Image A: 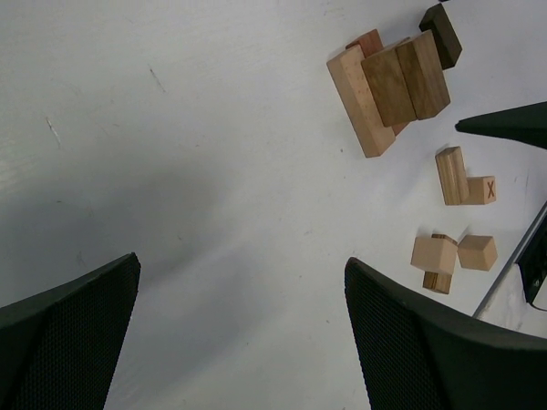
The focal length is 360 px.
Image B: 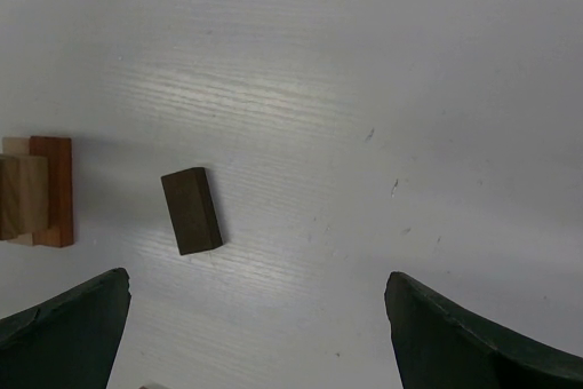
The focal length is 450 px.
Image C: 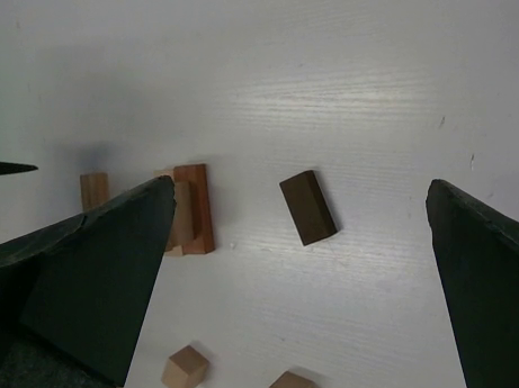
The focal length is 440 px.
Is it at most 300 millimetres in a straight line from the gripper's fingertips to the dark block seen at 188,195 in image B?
yes
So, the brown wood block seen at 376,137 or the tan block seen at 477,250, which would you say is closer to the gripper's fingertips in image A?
the brown wood block
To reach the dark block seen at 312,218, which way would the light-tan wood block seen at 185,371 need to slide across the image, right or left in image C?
right
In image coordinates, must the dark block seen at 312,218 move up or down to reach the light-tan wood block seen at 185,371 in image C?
down
